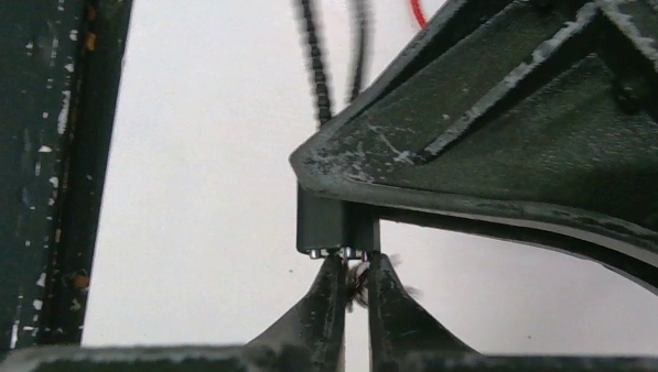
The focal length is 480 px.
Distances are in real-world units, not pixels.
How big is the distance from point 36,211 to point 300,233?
7.80 inches

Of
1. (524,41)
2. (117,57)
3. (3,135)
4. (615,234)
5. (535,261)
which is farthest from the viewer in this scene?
(535,261)

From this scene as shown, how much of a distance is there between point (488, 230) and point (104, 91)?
0.238 metres

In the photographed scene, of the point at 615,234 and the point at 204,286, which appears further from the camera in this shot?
the point at 204,286

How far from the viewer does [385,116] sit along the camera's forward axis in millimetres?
118

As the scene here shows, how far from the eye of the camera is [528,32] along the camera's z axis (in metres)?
0.104

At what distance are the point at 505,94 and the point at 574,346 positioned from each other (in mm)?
397

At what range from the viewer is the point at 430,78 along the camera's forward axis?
0.114 m

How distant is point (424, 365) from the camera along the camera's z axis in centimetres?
3.8

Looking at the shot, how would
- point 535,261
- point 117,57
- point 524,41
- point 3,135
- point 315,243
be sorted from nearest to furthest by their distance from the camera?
point 524,41
point 315,243
point 3,135
point 117,57
point 535,261

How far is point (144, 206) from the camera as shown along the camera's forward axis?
0.934 ft

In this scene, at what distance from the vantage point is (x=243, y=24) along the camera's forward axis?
0.308 m

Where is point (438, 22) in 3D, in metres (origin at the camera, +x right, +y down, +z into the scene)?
(0.025, -0.037, 0.108)

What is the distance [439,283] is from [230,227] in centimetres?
16.3

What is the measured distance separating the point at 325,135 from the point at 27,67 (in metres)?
0.216

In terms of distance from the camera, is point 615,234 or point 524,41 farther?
point 524,41

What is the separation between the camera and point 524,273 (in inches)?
15.27

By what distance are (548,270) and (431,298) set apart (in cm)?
12.1

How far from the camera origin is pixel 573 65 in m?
0.096

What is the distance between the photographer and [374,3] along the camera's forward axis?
1.119 feet

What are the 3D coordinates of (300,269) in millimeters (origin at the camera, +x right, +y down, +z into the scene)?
(-19, 56, 317)

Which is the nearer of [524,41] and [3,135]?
[524,41]

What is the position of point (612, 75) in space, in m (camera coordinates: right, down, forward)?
(0.057, -0.022, 0.092)
